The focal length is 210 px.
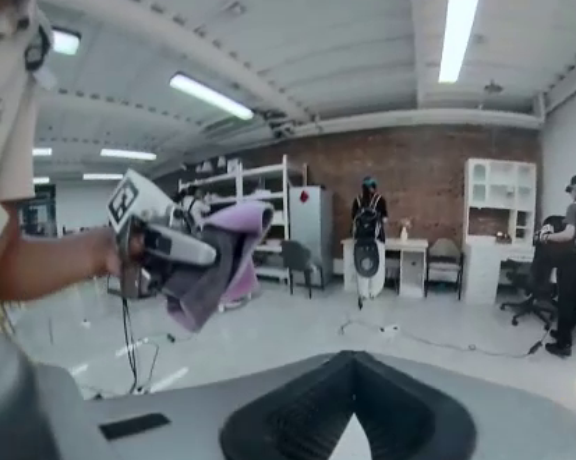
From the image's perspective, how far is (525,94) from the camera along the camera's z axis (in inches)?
55.21

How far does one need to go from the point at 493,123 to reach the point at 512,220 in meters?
1.468

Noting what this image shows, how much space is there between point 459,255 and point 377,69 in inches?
107.88

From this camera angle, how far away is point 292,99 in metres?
3.133

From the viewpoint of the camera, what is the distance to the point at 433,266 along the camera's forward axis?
7.752 ft

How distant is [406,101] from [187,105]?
3.412 m

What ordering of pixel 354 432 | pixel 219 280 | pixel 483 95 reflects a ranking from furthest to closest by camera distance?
pixel 483 95, pixel 354 432, pixel 219 280

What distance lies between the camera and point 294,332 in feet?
6.601

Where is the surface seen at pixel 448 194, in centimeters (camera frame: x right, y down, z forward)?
(227.5, -58.5, 244.3)

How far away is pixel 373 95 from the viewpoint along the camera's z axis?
8.912 feet

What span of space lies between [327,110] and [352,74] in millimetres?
1119

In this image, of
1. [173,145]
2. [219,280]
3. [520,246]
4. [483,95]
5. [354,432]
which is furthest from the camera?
[173,145]

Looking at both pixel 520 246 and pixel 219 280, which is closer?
pixel 219 280

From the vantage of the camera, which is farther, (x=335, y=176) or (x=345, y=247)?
(x=335, y=176)

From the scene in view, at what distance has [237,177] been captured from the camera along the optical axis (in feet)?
12.691

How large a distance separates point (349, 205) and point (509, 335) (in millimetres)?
2870

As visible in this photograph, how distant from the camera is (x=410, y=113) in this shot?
2.376 meters

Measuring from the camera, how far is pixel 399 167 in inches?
112.13

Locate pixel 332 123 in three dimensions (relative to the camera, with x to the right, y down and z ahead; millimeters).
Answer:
(610, -1662, 3052)

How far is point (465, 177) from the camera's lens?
2.243m

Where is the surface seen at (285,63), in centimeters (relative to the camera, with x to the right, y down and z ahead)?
(-15.1, -197.6, 224.0)

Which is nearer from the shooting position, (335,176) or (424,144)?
(424,144)

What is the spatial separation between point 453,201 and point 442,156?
702 mm
